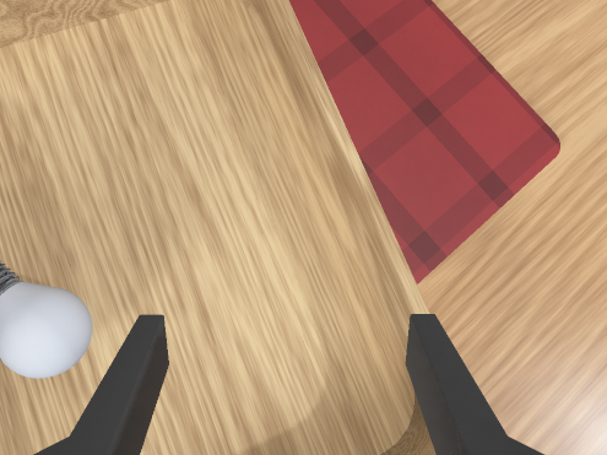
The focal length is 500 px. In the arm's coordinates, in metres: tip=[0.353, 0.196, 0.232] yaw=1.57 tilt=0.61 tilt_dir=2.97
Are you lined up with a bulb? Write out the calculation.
Bulb: at (31, 320)
Going straight down, the gripper lands at: (251, 328)
Offset right in the image ≈ -0.087 m
Offset up in the image ≈ 0.004 m
Image right, in the arm's axes = (cos(yaw), sin(yaw)) = (cos(1.57), sin(1.57)) = (0.001, 1.000)
Image up, in the arm's axes = (-sin(yaw), cos(yaw)) = (-1.000, 0.001)
Move = offset right · image right + offset up · image up = -0.087 · (0.001, 1.000) + 0.004 · (-1.000, 0.001) = (-0.004, -0.087) m
New position = tip + move = (0.353, 0.196) + (-0.004, -0.087) = (0.349, 0.109) m
Distance to move = √((-0.004)² + (-0.087)²) = 0.087 m
Lined up (within 0.02 m)? 0.087 ≥ 0.02, so no
